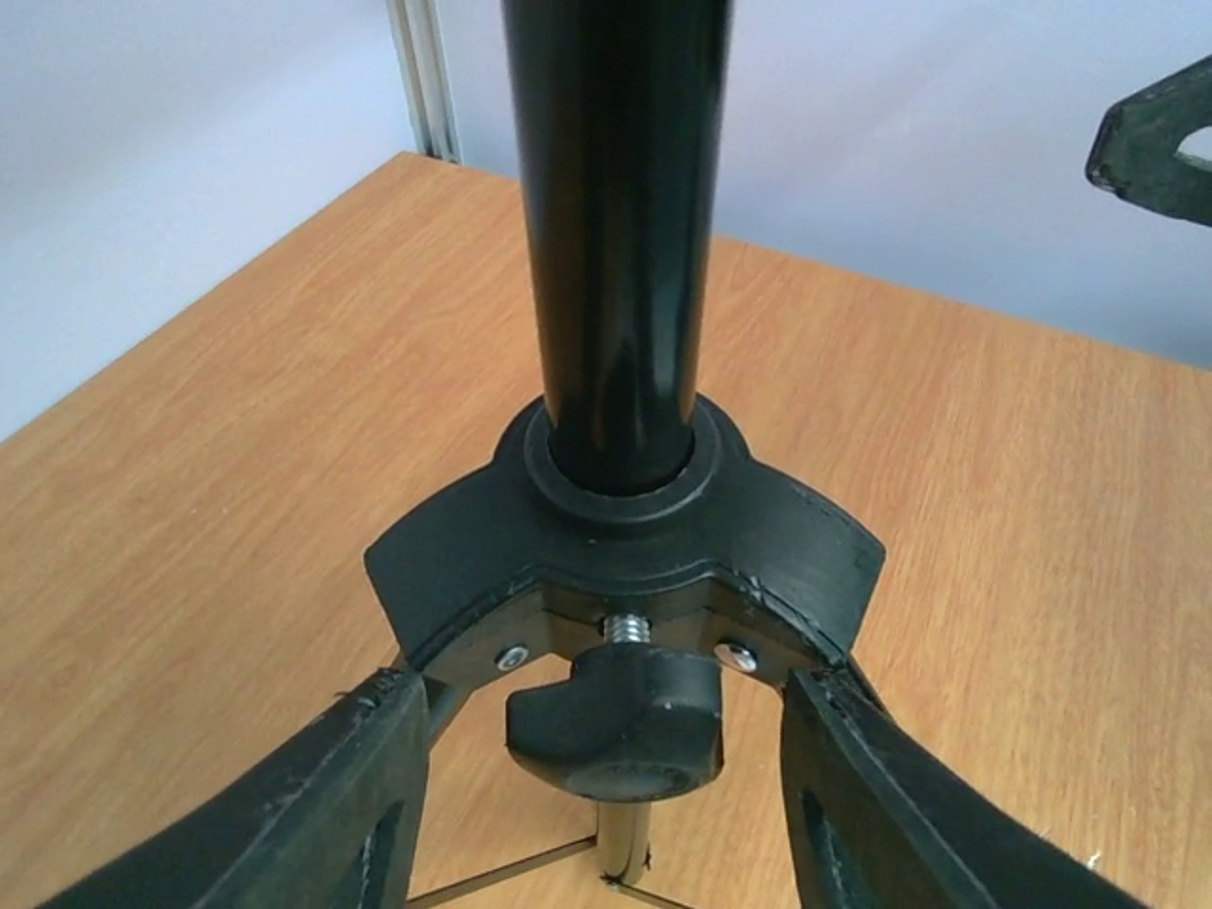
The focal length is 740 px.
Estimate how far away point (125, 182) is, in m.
0.486
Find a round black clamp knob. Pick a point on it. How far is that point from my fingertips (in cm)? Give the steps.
Where the fingertips would meet: pixel (605, 711), depth ≈ 9.5 cm
Round black clamp knob: pixel (629, 730), depth ≈ 7.9 cm
Forward = object depth - fingertip depth = 7.9 - 9.5 = -1.6 cm
Right of the fingertips ≈ 0.3 cm
Down from the fingertips ≈ -0.4 cm
Straight-line distance = sqrt(forward^2 + right^2 + down^2) = sqrt((-1.6)^2 + 0.3^2 + (-0.4)^2) = 1.7 cm
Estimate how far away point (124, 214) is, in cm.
49.2
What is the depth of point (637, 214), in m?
0.066
